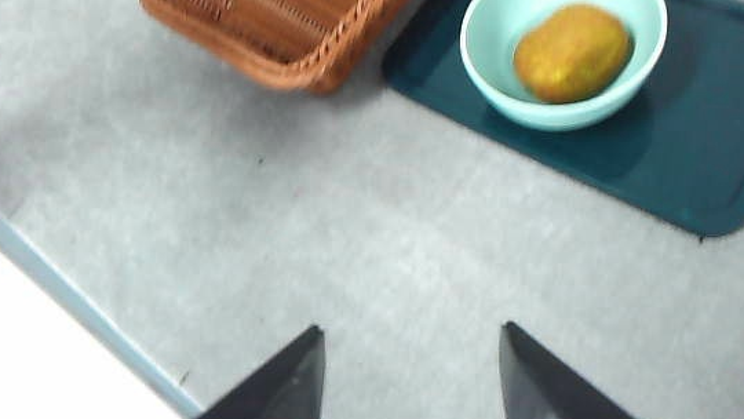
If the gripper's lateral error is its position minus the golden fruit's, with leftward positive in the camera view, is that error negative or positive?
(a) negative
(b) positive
(b)
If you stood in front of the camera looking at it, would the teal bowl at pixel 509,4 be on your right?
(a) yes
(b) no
(b)
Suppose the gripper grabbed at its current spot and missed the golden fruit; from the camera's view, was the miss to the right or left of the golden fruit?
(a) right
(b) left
(b)
